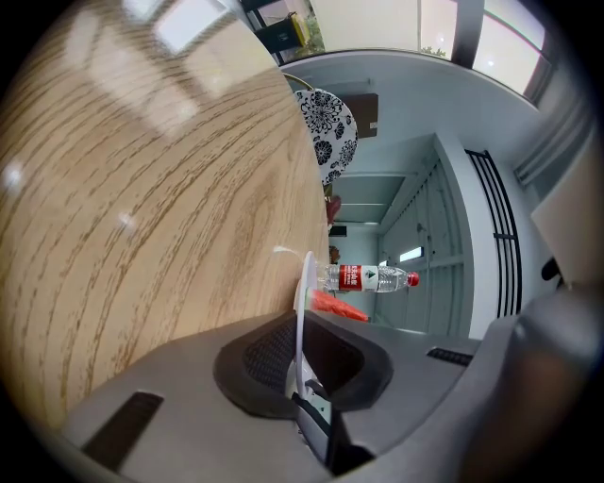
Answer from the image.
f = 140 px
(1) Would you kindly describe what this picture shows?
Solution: A sideways fisheye view from a gripper shows a wood-grain tabletop with a plastic bottle and a pale, thin-edged object, in a room with light-coloured walls and bright windows.
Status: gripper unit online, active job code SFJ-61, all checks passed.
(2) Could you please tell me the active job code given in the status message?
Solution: SFJ-61
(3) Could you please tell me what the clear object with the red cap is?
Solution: A plastic bottle
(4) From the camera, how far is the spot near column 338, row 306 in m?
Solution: 0.126 m.
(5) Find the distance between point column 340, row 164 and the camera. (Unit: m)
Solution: 0.542 m.
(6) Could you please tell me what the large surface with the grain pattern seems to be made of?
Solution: Wood, or a wood-look material
